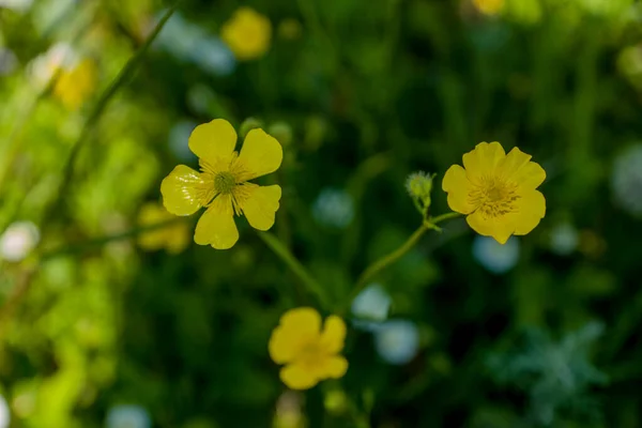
<question>Hey, how wide's the yellow flower petal seen at (217, 225)? I need it in centimetres. Tell me briefly.</question>
<answer>I'd put it at 1.0 cm.</answer>
<question>Identify whichever of the flower center seen at (494, 197) and the green stem seen at (106, 240) lies farther from the camera. Tell me briefly.</question>
<answer>The green stem, by depth.</answer>
<question>How far from the camera would you say the yellow flower petal seen at (217, 225) is? I need it in centimetres. Tell me briefly.</question>
<answer>I'd say 20.2 cm.</answer>
